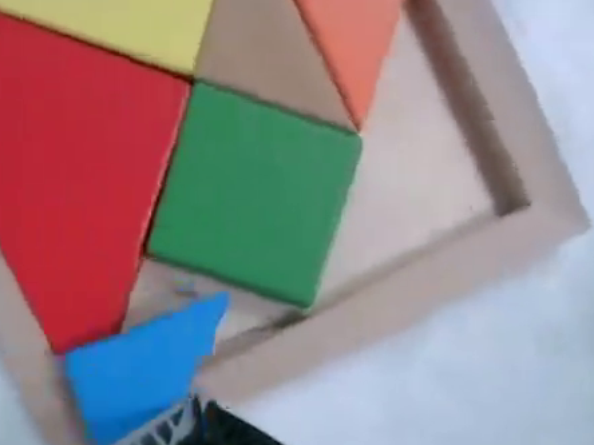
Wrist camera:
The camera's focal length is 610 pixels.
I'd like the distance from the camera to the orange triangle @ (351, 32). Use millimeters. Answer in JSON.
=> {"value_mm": 115}
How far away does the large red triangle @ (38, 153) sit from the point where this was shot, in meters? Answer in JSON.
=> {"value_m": 0.115}
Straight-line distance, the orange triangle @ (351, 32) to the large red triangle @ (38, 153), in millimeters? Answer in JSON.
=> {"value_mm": 63}
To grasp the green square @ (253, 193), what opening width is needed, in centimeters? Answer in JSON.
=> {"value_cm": 3.4}
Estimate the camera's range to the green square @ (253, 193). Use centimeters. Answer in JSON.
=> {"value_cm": 11.7}
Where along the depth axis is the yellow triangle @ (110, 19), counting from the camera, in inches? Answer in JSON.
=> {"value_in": 4.4}
